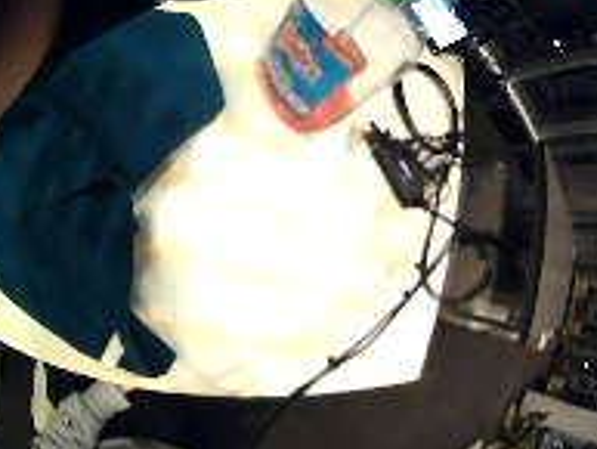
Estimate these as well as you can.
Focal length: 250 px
range to pixel (140, 298) (metres)	0.197
pixel (134, 178) to pixel (273, 147) dist (metres)	0.135
pixel (239, 280) farther than pixel (134, 178) by (metres)	0.057
pixel (233, 292)/pixel (146, 106) closer to camera	pixel (146, 106)
pixel (273, 147) distance to camera (metres)	0.247
